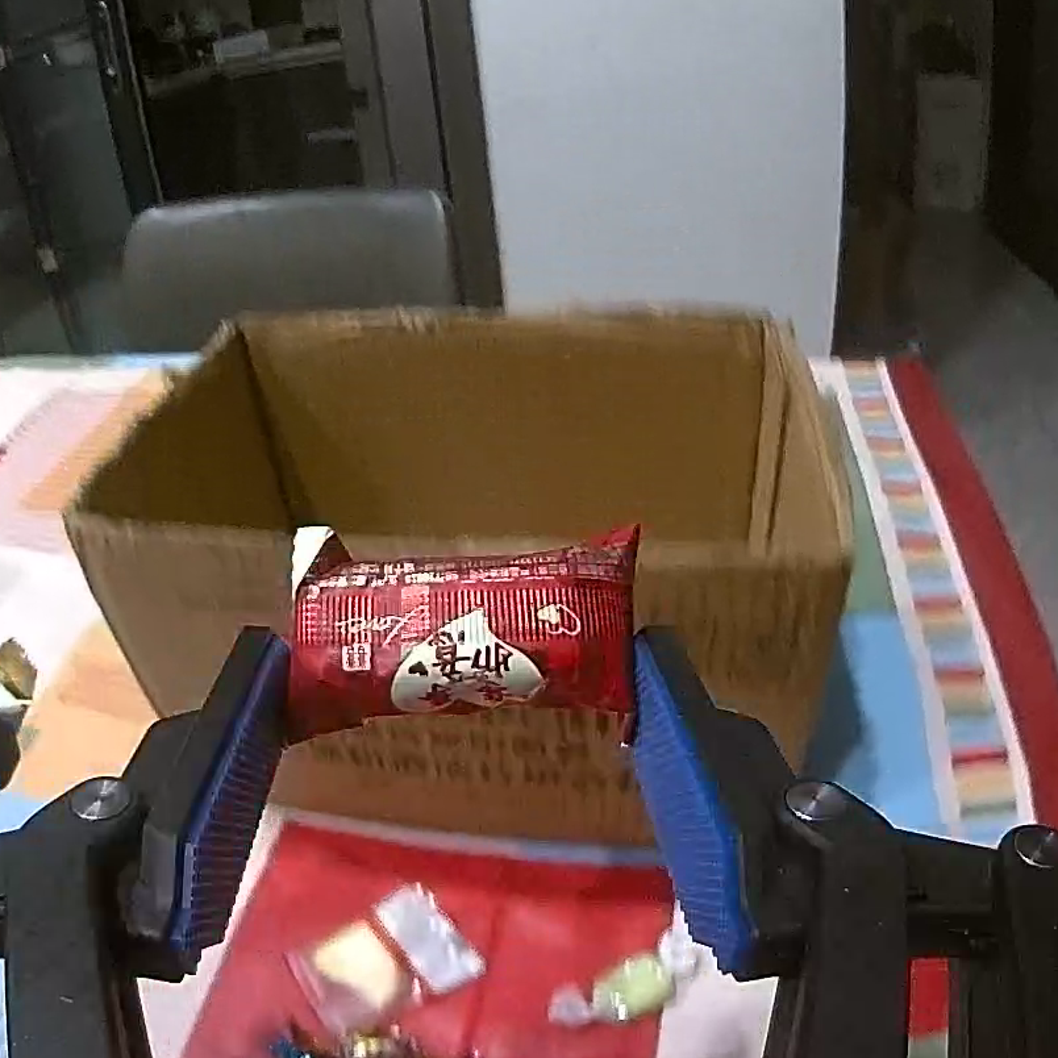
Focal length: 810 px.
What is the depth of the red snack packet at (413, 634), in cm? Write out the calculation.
True size: about 4.8 cm
Endpoints: (291, 639), (631, 627)
Size in pixels = sqrt((631 - 291)^2 + (639 - 627)^2) = 340 px
Distance from the camera = focal length * true size / size in pixels = 810 * 4.8 / 340 = 11.4 cm
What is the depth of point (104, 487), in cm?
25.2
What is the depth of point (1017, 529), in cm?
134.8
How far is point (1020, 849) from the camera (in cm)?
6.4
